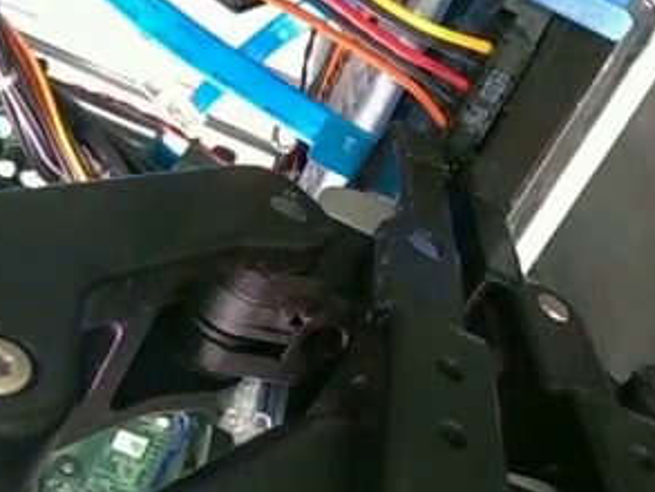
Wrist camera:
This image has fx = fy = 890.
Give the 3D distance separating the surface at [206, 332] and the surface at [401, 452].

approximately 42 millimeters

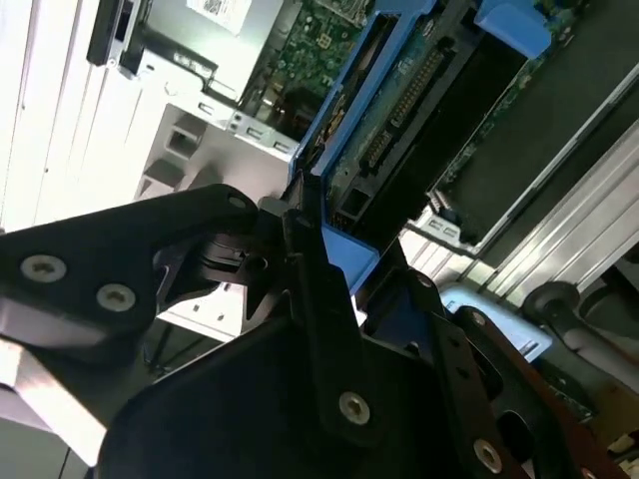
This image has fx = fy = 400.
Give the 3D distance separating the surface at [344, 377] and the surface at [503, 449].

approximately 32 millimeters

